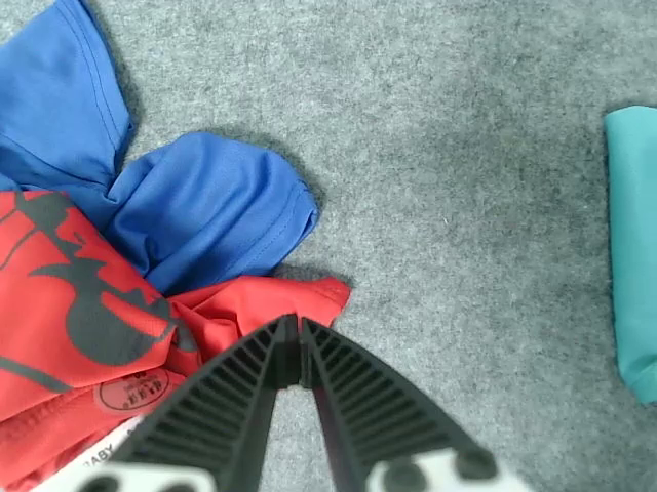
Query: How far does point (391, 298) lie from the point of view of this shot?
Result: Roughly 25.5 cm.
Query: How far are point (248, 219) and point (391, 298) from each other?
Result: About 9.0 cm, straight-line.
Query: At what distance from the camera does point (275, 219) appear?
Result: I'd say 25.5 cm.
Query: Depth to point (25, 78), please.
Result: About 27.3 cm.
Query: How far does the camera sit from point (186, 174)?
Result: It's about 25.8 cm away.
